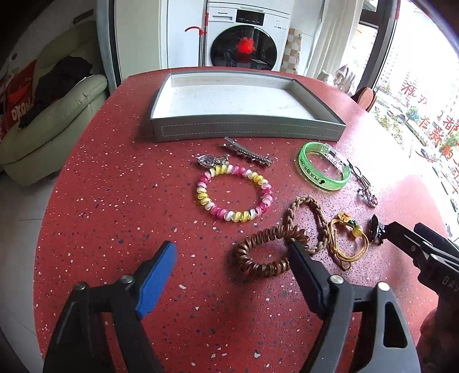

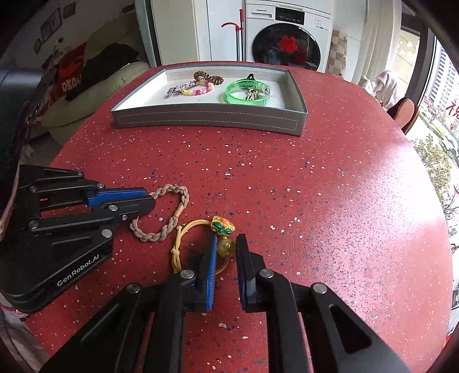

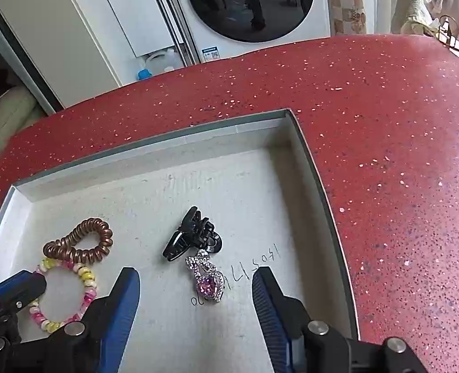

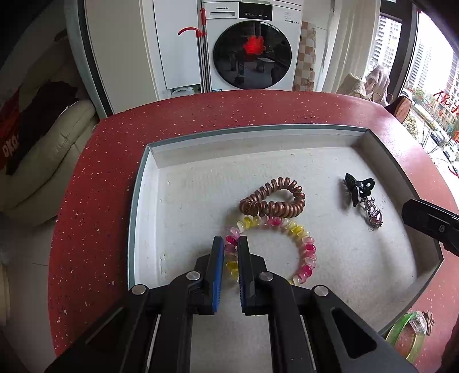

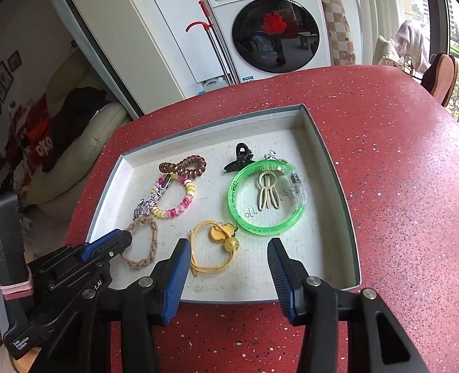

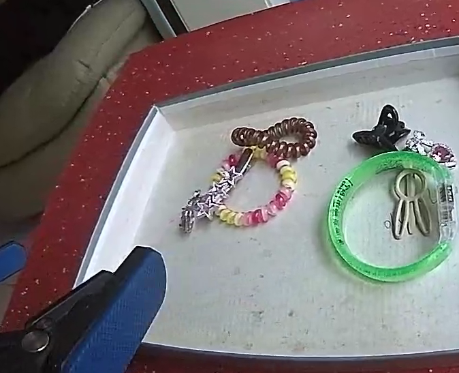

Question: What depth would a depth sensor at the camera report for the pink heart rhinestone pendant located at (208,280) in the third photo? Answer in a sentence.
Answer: The distance between the lens and the pink heart rhinestone pendant located at (208,280) in the third photo is 16.1 cm.

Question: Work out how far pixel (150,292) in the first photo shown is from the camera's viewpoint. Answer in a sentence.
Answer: Pixel (150,292) in the first photo shown sits 6.9 cm from the camera.

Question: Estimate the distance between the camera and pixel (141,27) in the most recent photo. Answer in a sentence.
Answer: The distance from the camera to pixel (141,27) in the most recent photo comes out to 114.3 cm.

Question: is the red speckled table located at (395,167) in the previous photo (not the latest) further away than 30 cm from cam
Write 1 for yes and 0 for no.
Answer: 0

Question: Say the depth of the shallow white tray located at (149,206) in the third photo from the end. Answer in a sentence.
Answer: The depth at the shallow white tray located at (149,206) in the third photo from the end is 14.6 cm.

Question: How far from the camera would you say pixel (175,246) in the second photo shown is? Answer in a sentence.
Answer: The estimated depth of pixel (175,246) in the second photo shown from the camera is 13.3 cm.

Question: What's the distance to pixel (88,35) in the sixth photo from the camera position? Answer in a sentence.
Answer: Relative to the camera, pixel (88,35) in the sixth photo sits at a depth of 97.3 cm.

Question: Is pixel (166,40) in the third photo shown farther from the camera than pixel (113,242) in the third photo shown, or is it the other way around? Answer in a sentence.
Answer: Of pixel (166,40) in the third photo shown and pixel (113,242) in the third photo shown, the more distant from the viewpoint is pixel (166,40) in the third photo shown.

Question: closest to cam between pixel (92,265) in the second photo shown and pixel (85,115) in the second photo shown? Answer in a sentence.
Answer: Comparing how far pixel (92,265) in the second photo shown and pixel (85,115) in the second photo shown are from the camera, the nearer is pixel (92,265) in the second photo shown.

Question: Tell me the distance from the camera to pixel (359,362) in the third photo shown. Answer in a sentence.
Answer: Pixel (359,362) in the third photo shown lies at roughly 6.6 cm from the camera.

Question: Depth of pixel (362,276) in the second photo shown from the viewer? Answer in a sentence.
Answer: Relative to the camera, pixel (362,276) in the second photo shown sits at a depth of 10.9 cm.

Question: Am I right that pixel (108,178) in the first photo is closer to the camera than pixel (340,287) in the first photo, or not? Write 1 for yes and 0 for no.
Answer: 0

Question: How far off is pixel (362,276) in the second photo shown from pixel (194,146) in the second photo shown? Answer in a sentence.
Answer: The distance separating pixel (194,146) in the second photo shown and pixel (362,276) in the second photo shown is roughly 22.4 cm.

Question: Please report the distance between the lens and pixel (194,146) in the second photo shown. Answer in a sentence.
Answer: The image puts pixel (194,146) in the second photo shown at a depth of 20.2 cm.

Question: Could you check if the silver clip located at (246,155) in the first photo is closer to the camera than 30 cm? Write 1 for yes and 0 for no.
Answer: 1

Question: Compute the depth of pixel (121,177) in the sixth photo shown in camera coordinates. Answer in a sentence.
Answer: The range from the camera to pixel (121,177) in the sixth photo shown is 33.6 cm.

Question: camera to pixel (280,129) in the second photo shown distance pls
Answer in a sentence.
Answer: Looking through the camera, pixel (280,129) in the second photo shown is about 20.4 cm away.

